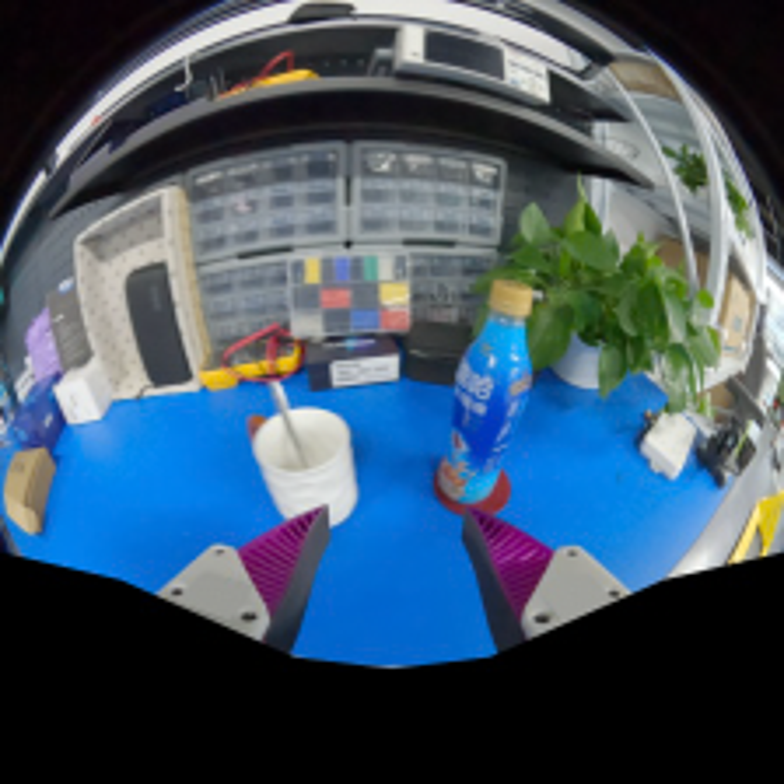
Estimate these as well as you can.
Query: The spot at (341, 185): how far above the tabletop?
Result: Roughly 29.7 cm.
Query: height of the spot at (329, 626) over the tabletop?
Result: Roughly 0.0 cm.
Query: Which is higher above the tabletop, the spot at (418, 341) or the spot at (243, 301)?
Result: The spot at (243, 301).
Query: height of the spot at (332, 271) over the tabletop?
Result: Roughly 15.7 cm.
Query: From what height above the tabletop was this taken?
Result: Roughly 27.8 cm.
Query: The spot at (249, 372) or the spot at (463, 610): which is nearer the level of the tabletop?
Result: The spot at (463, 610).
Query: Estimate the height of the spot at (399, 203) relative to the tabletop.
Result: Roughly 26.3 cm.
